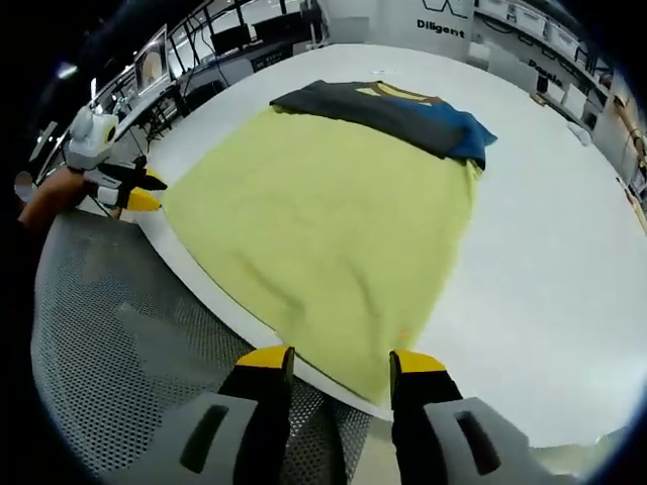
Q: What depth does the camera see the surface at (189, 153) at? A rough figure will do.
A: 29 cm
Q: At what distance from the camera does the garment seen at (334, 202) appear? A rough figure will do.
A: 19 cm
Q: How much farther than the surface at (443, 258) is the surface at (275, 219) from the camera? A rough figure will do.
A: 3 cm
Q: ok so the surface at (165, 205) and the surface at (500, 364), which one is further away from the camera in this shot
A: The surface at (165, 205)
Q: In this picture, how far from the camera is the surface at (450, 211)? A rough figure will do.
A: 18 cm
